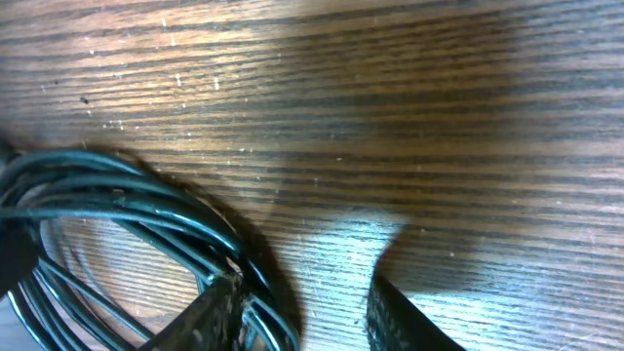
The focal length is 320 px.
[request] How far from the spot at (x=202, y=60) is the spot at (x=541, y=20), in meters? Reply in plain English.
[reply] The segment joining the spot at (x=541, y=20) and the spot at (x=202, y=60) has a length of 0.080 meters.
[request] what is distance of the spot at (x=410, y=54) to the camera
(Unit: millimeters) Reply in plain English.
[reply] The range from the camera to the spot at (x=410, y=54) is 71 millimeters.
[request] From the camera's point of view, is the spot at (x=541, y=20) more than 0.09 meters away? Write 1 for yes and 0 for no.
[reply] 0
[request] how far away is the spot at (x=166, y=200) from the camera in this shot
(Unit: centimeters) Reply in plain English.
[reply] Relative to the camera, the spot at (x=166, y=200) sits at a depth of 10.4 centimeters.
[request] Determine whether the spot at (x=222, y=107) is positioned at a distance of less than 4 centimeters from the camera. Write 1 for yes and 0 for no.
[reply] 0
